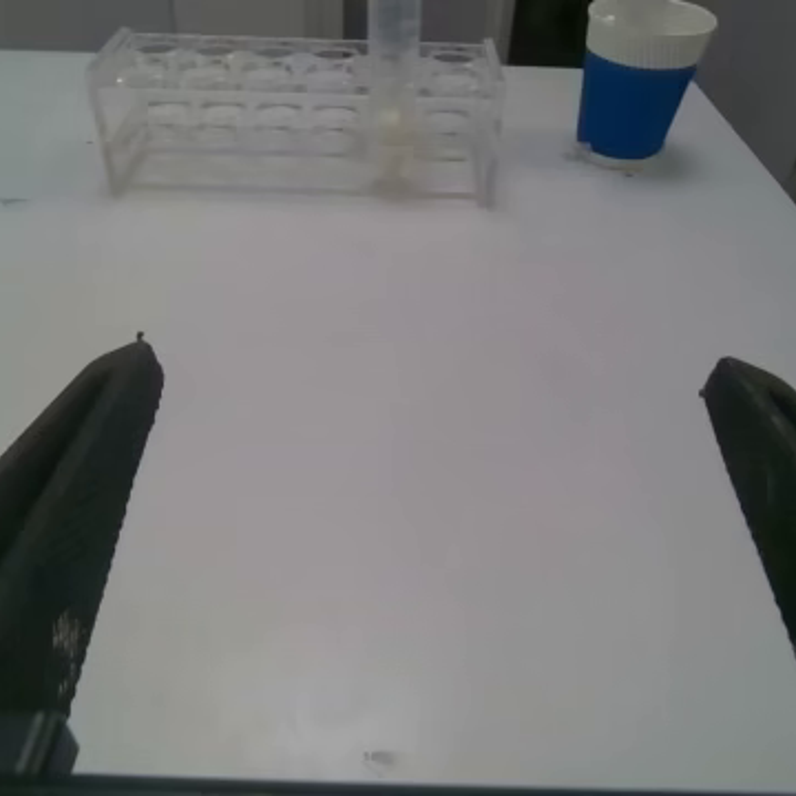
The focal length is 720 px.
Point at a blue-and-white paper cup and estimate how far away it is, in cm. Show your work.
Pixel: (651, 34)
Edge pixels: (585, 77), (686, 87)
Span in pixels = sqrt((686 - 585)^2 + (87 - 77)^2) = 101 px
Physical span ≈ 6.3 cm
Distance = focal length * physical span / span in pixels = 720 * 6.3 / 101 = 44.9 cm
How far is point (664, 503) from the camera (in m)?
0.28
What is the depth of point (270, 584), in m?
0.25
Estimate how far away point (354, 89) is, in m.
0.43
